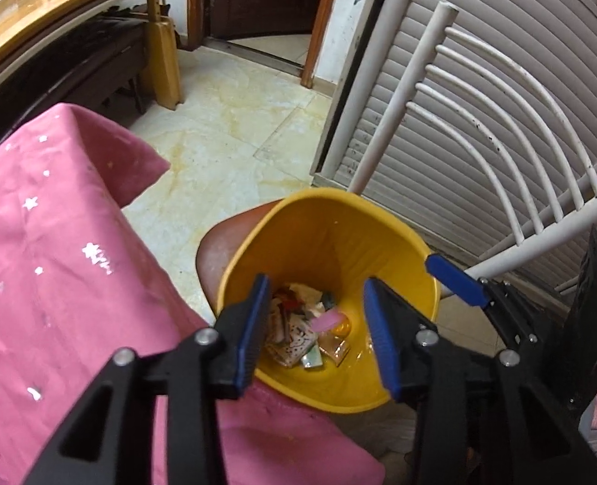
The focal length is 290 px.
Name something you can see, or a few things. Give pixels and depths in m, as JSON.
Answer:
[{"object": "chair seat", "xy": [215, 257], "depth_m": 0.500}]

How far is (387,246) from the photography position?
34.3 cm

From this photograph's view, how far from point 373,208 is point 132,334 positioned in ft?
0.907

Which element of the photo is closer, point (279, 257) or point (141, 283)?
point (141, 283)

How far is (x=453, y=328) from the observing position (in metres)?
0.892

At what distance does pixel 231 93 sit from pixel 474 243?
1309 mm

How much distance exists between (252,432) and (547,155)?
850mm

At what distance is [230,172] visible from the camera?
107.7 cm

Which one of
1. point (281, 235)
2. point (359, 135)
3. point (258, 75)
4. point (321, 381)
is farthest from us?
point (258, 75)

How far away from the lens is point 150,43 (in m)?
0.836

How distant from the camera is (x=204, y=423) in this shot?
2.08 inches

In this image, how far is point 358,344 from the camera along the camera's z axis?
0.437 meters

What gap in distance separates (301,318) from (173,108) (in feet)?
3.978

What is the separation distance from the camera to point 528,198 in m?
0.281

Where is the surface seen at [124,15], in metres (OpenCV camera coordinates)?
(-0.806, -0.973, 0.778)

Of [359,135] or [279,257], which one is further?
[359,135]

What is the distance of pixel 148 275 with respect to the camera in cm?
17.4

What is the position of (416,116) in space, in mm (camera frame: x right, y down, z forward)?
(311, -331, 658)
